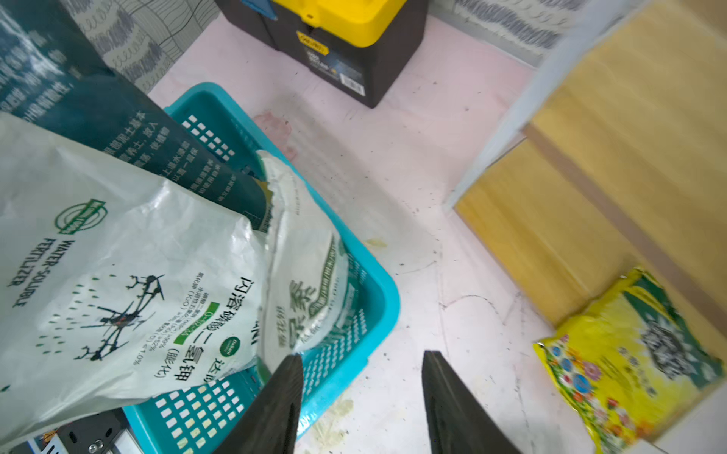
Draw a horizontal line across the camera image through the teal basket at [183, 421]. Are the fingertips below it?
no
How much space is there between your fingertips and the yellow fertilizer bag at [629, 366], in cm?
28.9 centimetres
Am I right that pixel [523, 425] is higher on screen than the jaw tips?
no
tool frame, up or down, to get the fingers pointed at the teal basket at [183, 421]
down
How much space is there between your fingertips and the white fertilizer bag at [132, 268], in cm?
17.5 centimetres
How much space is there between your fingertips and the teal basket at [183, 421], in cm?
27.9 centimetres
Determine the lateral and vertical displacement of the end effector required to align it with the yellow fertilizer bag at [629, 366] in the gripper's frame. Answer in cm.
24.4 centimetres to the right and 12.5 centimetres down
